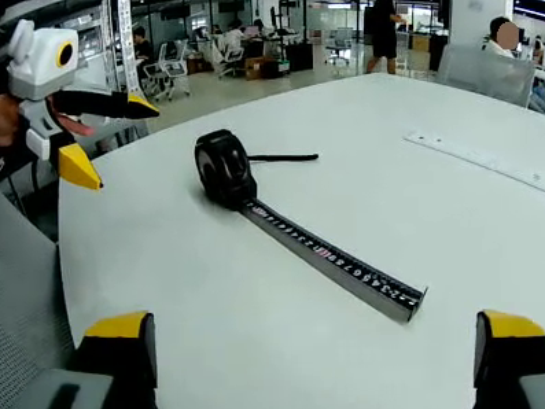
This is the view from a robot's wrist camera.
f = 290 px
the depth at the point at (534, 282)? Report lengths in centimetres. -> 19.6
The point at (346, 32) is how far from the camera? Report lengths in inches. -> 190.5
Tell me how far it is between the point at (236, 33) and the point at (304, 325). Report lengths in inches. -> 213.8
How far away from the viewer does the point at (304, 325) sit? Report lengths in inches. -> 8.7
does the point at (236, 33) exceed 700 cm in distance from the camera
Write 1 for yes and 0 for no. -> 0
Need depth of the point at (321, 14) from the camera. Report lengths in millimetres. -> 4908
